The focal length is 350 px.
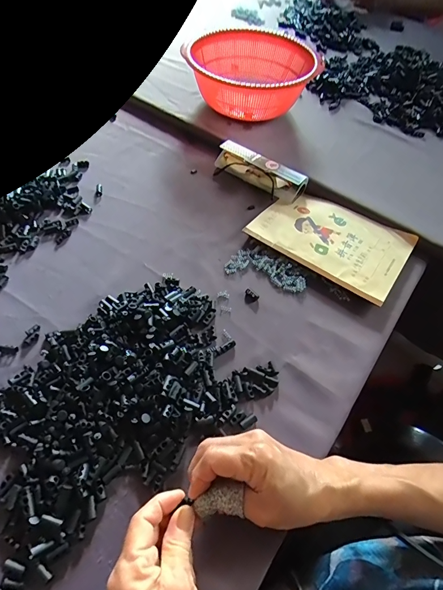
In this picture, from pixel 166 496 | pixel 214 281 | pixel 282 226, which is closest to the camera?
pixel 166 496

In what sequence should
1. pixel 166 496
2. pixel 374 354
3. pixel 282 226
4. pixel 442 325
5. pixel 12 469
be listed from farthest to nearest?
pixel 442 325 > pixel 282 226 > pixel 374 354 > pixel 12 469 > pixel 166 496

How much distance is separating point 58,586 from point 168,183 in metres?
0.512

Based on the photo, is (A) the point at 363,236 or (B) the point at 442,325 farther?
(B) the point at 442,325

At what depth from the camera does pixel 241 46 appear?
28.34 inches

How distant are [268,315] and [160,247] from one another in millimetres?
182

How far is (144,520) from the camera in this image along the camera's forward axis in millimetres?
261

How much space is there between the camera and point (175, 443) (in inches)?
13.25

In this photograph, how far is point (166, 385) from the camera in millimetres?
353

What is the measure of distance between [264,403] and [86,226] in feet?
1.146

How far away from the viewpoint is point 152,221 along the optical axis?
1.710ft

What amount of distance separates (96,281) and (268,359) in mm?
238

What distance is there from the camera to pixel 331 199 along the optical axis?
547 mm

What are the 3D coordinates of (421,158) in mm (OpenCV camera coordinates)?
(389, -266, 680)

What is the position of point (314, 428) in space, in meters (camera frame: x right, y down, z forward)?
(0.096, 0.138, 0.361)

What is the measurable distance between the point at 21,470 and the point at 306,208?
0.479 metres

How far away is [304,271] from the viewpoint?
470 millimetres

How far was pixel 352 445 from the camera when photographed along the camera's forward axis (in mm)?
723

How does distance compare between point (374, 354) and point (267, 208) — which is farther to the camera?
point (267, 208)

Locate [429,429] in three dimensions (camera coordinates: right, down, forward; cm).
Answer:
(42.1, 27.2, 70.6)

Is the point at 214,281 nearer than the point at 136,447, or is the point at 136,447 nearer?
the point at 136,447

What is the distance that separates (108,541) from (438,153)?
0.805m

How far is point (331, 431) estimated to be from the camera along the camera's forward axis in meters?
0.360
